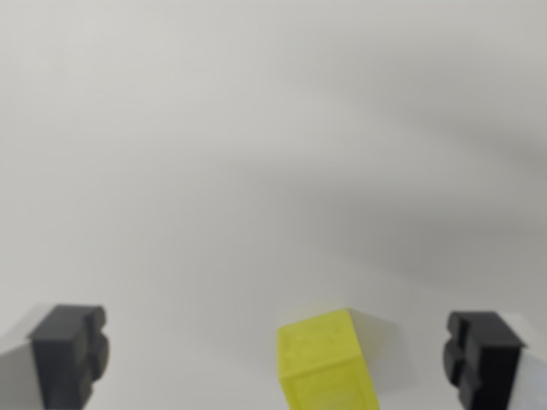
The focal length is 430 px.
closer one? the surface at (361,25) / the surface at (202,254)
surface at (361,25)

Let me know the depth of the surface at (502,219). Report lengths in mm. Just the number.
295

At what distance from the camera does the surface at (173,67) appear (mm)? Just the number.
265

